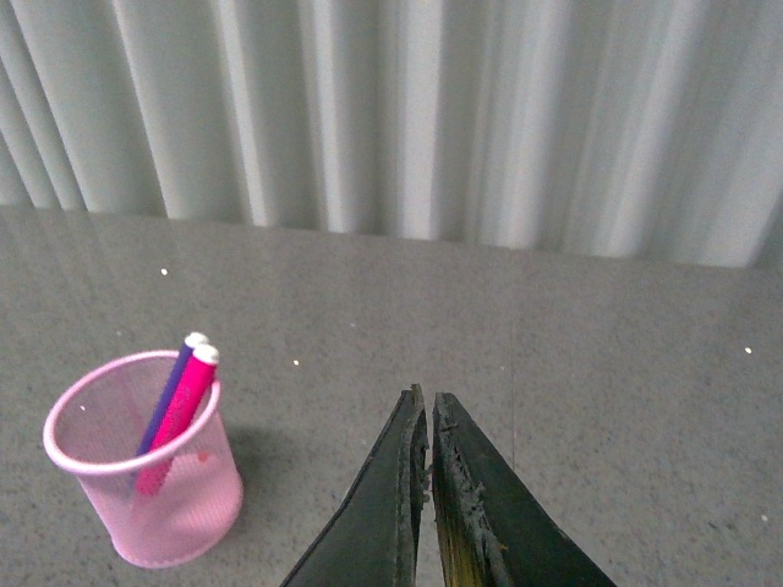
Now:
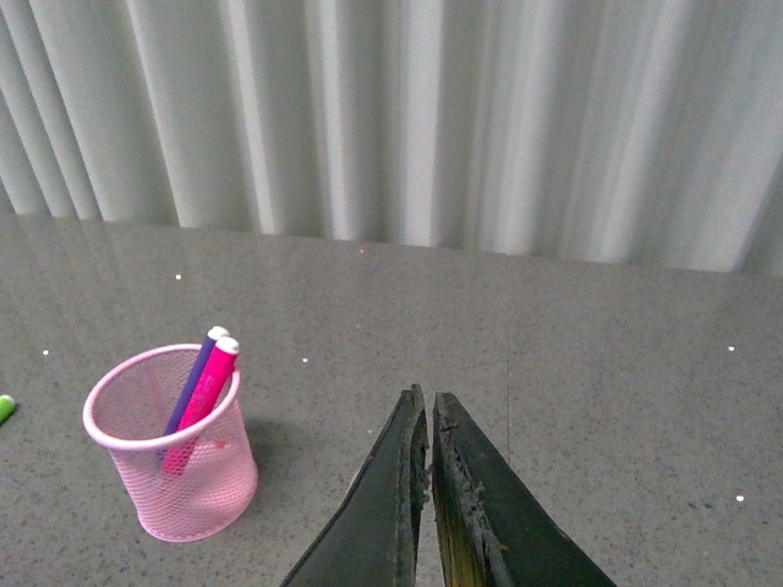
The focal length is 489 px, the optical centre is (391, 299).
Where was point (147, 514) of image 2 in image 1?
[120, 537]
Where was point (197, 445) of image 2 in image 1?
[175, 461]
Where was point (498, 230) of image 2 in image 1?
[501, 223]
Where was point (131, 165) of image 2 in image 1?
[116, 154]
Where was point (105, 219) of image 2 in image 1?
[90, 210]
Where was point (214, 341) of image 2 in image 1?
[191, 349]
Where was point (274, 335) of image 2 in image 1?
[264, 335]
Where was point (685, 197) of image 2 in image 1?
[698, 189]
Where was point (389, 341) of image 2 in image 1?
[386, 342]
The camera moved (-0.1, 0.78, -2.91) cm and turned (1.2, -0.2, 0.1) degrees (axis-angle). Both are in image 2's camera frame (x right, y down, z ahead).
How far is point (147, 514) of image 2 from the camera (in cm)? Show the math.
In image 1: (120, 537)
Lens distortion: small
Corrected for the turn = (120, 537) rotated by (-1.2, 0.2, -0.1) degrees = (120, 550)
Disparity in y = 550 - 514 = 36 px
Pixels from centre = 550 - 299 = 251 px
Depth = (focal length × move down - pixels from centre × move ahead) / disparity = (489 × 0.78 - 251 × (-2.91)) / 36 = (381.42 - (-730.41)) / 36 = 1111.83 / 36 = 30.9 cm
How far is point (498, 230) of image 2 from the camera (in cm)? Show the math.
In image 1: (501, 223)
Lens distortion: small
Corrected for the turn = (501, 223) rotated by (-1.2, 0.2, -0.1) degrees = (502, 233)
Disparity in x = 502 - 498 = 4 px, too small to triangulate
Estimated depth ≈ 68.1 cm
